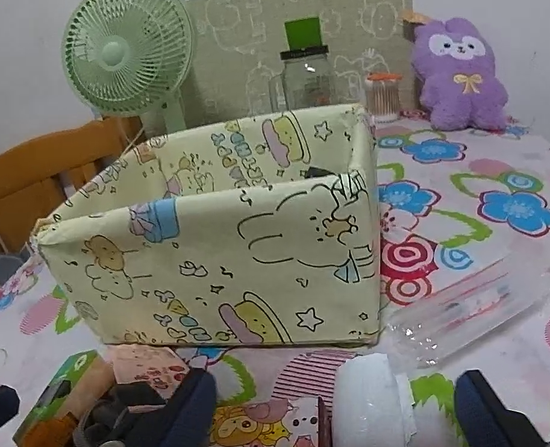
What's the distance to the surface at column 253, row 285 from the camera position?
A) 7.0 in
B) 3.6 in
A)
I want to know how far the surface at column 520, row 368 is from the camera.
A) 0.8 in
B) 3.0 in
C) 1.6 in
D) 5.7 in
D)
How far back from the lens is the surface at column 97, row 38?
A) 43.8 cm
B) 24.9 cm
A)
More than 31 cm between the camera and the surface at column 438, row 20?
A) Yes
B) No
A)
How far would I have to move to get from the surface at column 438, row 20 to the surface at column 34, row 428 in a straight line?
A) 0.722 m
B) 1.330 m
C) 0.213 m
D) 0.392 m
A)
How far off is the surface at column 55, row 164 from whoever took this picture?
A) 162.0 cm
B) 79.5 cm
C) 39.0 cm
B)
